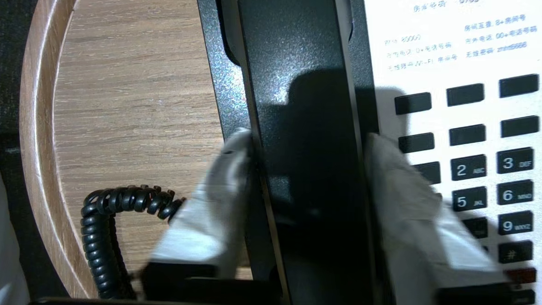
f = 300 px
What depth would a depth sensor at the camera report for the spot at pixel 31,172?
Answer:
191 mm
What is the Euclidean distance between the spot at pixel 196,46 and the spot at pixel 31,172?
Answer:
130 mm
So how far away from us is the spot at pixel 184,73 in this picture?
Answer:
190 mm
How far would I have to move to get from the spot at pixel 77,163 to the spot at pixel 58,35 in a straight line?
Answer:
80 mm
Is the spot at pixel 196,46 more than 120 mm from where the picture was taken? (yes/no)
Answer:
yes
